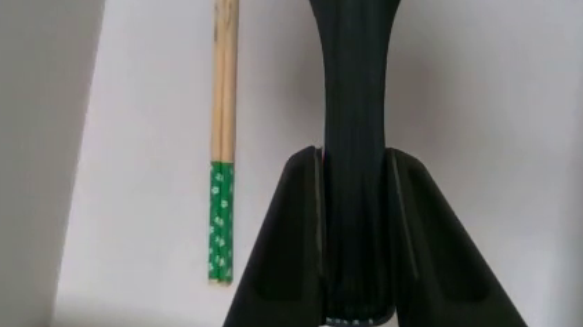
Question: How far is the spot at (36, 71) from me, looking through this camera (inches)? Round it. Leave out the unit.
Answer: 10

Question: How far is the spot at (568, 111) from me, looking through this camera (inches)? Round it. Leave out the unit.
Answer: 9

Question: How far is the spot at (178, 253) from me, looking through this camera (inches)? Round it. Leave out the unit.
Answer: 11

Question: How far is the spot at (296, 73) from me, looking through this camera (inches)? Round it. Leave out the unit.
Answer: 11

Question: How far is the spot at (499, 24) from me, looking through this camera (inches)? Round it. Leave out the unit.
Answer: 10

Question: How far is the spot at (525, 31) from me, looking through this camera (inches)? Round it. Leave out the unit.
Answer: 10

